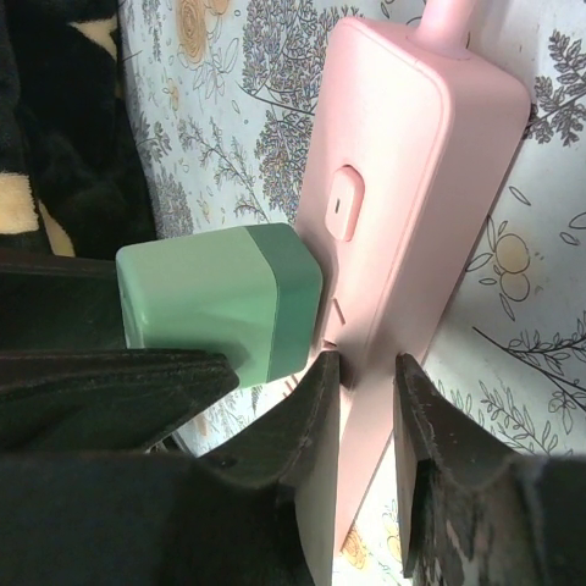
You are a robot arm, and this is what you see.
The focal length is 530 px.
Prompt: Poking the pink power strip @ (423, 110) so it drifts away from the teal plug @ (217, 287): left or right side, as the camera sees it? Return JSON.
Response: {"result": "left"}

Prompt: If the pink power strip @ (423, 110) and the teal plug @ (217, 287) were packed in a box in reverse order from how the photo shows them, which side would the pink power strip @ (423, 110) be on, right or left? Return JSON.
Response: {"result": "left"}

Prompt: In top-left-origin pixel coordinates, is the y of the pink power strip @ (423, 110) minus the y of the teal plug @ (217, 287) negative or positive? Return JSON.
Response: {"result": "negative"}

